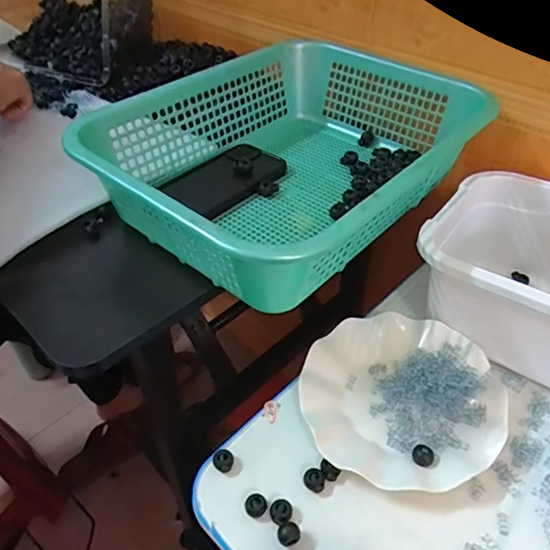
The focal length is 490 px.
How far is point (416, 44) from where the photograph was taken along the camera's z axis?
576 millimetres

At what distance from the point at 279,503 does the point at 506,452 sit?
209mm

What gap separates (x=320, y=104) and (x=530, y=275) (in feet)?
1.16

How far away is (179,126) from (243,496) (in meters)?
0.39

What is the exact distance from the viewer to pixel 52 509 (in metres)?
1.05

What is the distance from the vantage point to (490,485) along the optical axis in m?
0.41

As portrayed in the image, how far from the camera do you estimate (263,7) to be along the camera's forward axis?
0.70m

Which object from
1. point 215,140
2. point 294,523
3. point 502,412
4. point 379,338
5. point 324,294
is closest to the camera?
point 294,523

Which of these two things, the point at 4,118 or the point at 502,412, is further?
the point at 4,118

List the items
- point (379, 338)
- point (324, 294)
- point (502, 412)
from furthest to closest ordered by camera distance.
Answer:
point (324, 294) > point (379, 338) > point (502, 412)

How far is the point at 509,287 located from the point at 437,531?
0.21 m

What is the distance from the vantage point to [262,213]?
522 mm

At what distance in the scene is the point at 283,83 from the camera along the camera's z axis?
2.154 feet

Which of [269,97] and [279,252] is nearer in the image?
[279,252]

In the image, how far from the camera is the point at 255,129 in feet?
2.10

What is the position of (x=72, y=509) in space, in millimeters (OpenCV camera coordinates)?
(-437, 506, 1052)

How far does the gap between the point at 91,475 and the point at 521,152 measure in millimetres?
1054

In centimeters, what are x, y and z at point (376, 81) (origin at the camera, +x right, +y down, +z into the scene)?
(13.0, -24.9, 62.5)

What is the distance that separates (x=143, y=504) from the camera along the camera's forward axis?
104.7 centimetres

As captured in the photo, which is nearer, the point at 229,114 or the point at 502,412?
the point at 502,412

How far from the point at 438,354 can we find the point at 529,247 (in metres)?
0.20

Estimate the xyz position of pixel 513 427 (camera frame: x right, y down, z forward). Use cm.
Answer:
(22.3, 14.3, 45.4)

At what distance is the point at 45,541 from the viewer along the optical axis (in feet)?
3.26
